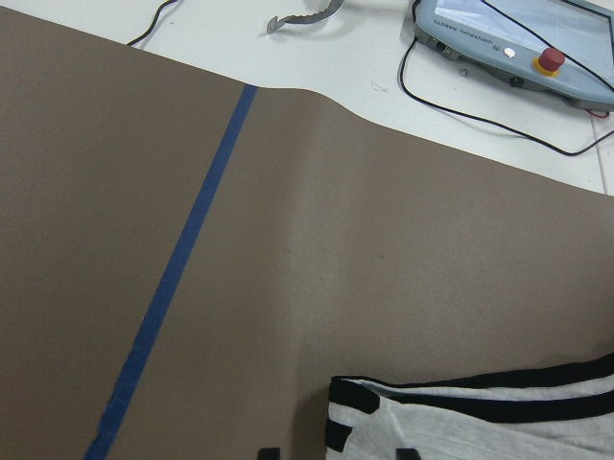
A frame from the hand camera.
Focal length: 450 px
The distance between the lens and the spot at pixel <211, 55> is 509 mm.
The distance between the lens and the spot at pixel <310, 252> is 283 mm.
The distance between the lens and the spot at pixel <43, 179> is 272 mm.
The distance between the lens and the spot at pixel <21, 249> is 248 mm.
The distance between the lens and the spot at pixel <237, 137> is 318 mm.
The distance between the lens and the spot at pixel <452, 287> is 291 mm.
